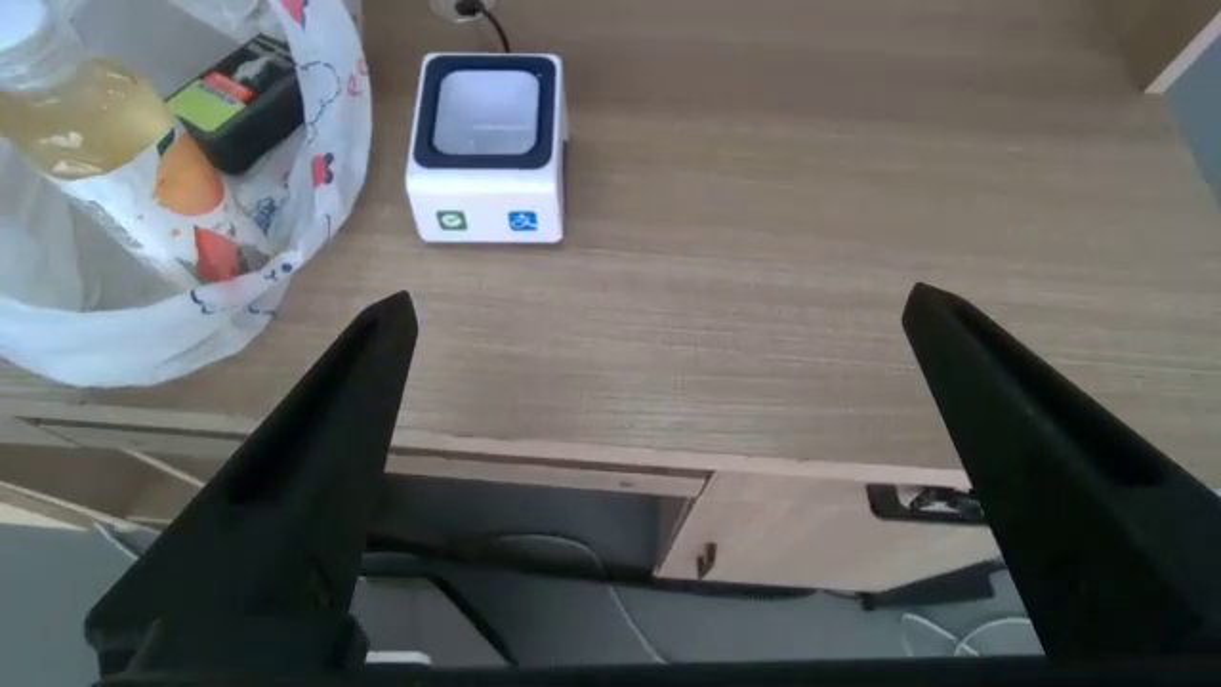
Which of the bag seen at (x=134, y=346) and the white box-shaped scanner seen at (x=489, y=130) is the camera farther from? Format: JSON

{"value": "white box-shaped scanner"}

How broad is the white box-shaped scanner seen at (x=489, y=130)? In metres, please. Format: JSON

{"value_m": 0.096}

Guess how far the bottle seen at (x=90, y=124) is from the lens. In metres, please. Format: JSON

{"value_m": 0.275}

